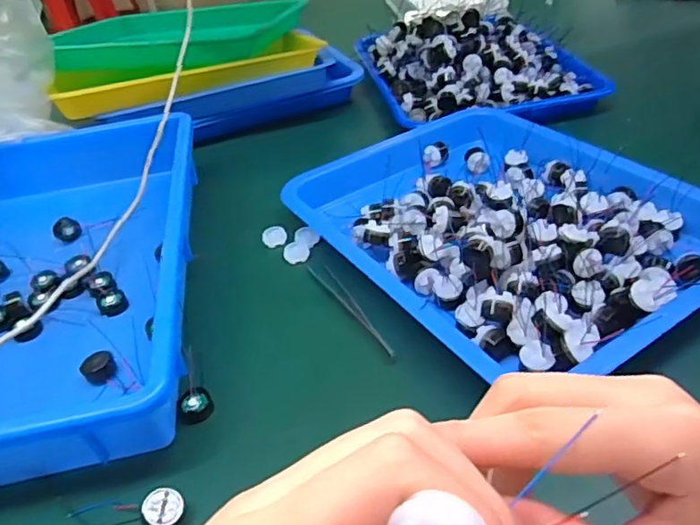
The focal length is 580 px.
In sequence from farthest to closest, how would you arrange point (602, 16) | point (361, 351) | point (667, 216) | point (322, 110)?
point (602, 16) > point (322, 110) > point (667, 216) > point (361, 351)

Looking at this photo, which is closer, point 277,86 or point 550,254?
point 550,254

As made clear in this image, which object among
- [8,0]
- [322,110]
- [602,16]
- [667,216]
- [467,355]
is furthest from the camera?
[602,16]

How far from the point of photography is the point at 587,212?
0.475 meters

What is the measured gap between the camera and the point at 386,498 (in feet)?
0.386

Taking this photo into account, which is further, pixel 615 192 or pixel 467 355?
pixel 615 192

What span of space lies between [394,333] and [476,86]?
374 millimetres

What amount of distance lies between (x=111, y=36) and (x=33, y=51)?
1.090 ft

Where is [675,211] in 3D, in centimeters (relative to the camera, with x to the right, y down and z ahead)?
(25.7, -4.1, 44.7)

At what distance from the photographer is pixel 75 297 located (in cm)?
47.6

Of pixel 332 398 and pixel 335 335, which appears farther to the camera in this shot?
pixel 335 335

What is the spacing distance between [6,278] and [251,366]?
0.815 ft

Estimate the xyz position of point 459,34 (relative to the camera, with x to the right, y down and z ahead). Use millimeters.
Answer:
(131, -272, 685)

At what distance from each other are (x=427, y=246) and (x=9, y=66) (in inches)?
17.61

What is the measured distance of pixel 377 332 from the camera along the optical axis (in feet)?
1.322

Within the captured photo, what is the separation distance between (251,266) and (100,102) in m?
0.325

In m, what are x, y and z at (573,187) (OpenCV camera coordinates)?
(0.193, -0.064, 0.491)

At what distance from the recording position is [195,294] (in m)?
0.462

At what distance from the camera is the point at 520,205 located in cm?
49.1

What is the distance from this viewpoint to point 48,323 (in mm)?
457

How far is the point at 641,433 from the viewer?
0.156 metres

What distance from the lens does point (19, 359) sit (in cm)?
43.2

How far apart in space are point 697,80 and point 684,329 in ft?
2.302
